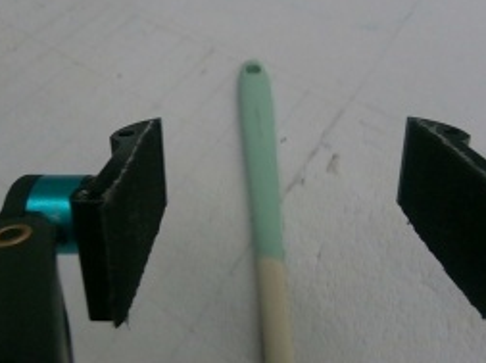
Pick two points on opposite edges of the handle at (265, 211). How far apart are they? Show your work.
True span ≈ 1.2 cm
Endpoints: (250, 213), (280, 211)
Span in the image = √((280 - 250)² + (213 - 211)²) = 30 px
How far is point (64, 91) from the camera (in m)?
0.214
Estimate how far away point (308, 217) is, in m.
0.168
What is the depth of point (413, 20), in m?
0.243
